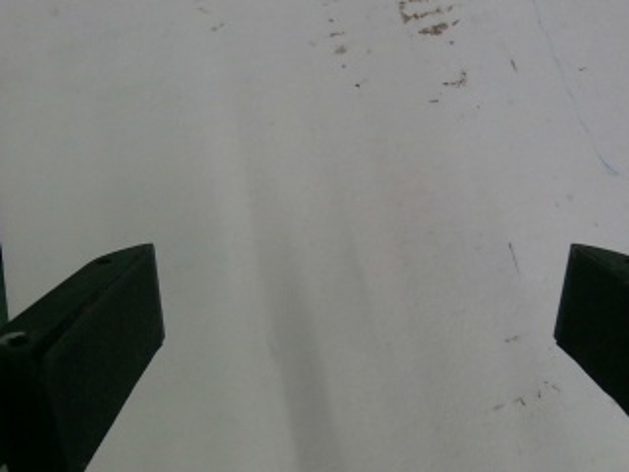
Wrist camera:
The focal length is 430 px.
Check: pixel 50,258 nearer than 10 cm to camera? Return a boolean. False
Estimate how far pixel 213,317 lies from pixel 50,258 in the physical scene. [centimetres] About 8.3 cm, straight-line.
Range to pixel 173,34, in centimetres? Approximately 22.8 cm.
